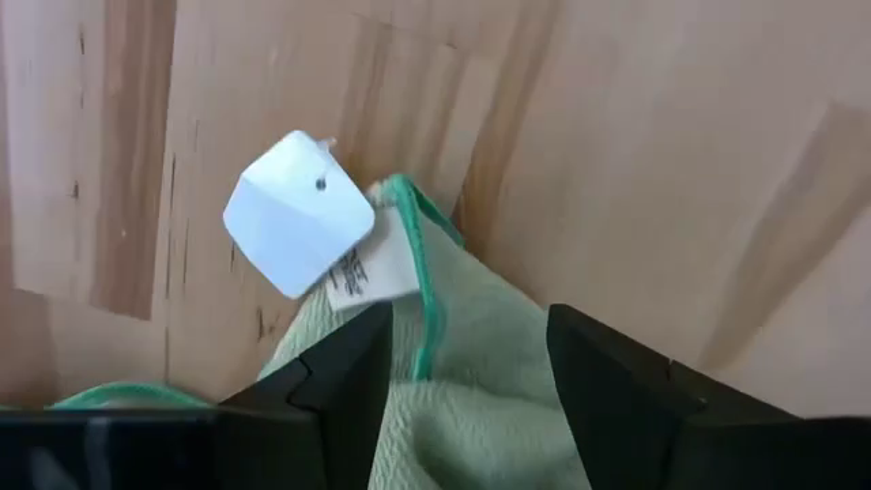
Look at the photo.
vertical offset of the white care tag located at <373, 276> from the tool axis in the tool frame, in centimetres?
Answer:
Around 0.7 centimetres up, I think.
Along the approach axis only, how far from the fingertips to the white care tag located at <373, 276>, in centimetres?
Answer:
Estimated 1.3 centimetres.
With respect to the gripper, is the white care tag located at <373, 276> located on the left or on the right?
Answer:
Left, no doubt.
